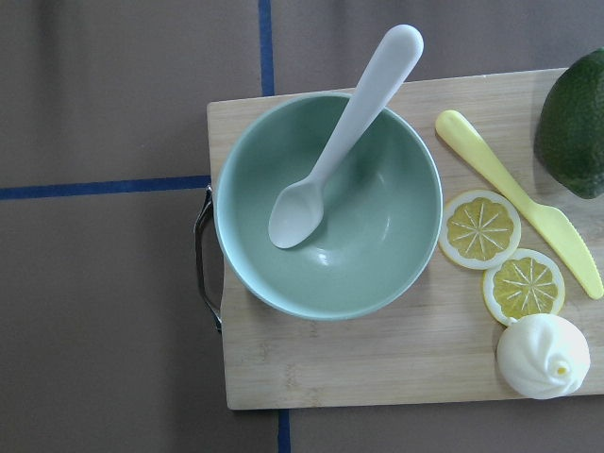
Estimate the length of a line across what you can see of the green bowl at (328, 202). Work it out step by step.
Real span ≈ 13.5 cm
Edges: (222, 168), (434, 247)
Span in the image = sqrt((434 - 222)^2 + (247 - 168)^2) = 226 px
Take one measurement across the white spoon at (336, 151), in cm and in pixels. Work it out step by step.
Real span ≈ 16.1 cm
Edges: (275, 244), (417, 30)
Span in the image = sqrt((417 - 275)^2 + (244 - 30)^2) = 257 px
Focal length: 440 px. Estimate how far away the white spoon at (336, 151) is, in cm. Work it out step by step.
Depth = focal length * real span / span in the image = 440 * 16.1 / 257 = 27.6 cm
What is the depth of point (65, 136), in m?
0.37
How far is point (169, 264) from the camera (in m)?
0.36
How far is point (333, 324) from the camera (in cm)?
33.2
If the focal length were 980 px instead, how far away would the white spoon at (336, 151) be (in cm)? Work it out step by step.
Depth = focal length * real span / span in the image = 980 * 16.1 / 257 = 61.4 cm
